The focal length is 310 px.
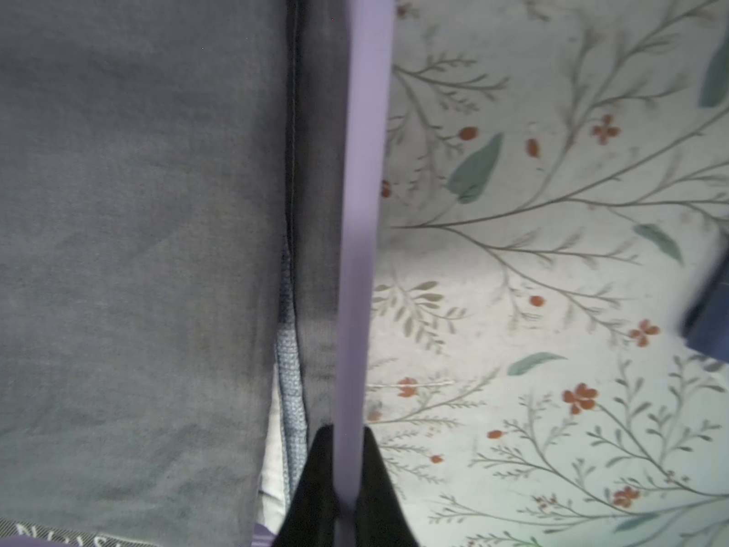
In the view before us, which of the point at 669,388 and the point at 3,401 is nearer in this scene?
the point at 3,401

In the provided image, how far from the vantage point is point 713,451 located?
19.7 cm

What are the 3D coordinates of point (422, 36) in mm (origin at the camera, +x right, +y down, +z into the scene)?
(25, -96, 132)

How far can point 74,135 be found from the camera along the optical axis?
0.10 m

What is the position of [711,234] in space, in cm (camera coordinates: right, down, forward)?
(17.4, -1.8, 16.3)

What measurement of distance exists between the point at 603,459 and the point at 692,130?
173 millimetres

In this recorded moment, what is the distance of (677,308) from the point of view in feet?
0.56

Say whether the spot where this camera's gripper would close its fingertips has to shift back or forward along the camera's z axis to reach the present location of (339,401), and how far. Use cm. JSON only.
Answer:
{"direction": "back", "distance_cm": 2.8}

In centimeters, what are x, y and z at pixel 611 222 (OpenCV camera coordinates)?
(12.2, -2.4, 15.8)

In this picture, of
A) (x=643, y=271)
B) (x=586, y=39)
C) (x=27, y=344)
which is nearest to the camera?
(x=27, y=344)

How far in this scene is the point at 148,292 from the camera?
0.378 ft

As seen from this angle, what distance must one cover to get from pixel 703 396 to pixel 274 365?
0.795 ft

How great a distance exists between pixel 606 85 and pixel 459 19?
72 mm

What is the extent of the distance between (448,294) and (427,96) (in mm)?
89

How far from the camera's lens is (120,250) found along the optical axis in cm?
11.0

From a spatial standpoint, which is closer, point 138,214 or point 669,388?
point 138,214

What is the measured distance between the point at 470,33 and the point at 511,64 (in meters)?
0.02

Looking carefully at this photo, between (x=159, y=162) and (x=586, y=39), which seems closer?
(x=159, y=162)

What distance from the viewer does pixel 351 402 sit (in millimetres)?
68

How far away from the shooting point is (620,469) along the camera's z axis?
197 millimetres

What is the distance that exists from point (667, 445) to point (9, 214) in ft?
1.12

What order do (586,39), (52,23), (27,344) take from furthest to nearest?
(586,39) > (27,344) > (52,23)

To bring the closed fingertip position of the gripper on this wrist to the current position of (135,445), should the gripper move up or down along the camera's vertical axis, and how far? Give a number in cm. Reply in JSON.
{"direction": "down", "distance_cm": 2.4}

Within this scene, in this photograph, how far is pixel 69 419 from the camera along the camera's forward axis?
0.13 m

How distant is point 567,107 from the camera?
14.4cm

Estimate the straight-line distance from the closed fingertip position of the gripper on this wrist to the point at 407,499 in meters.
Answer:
0.13

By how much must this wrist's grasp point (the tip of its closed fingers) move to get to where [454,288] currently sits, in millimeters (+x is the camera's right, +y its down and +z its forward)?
(51, -42, 66)
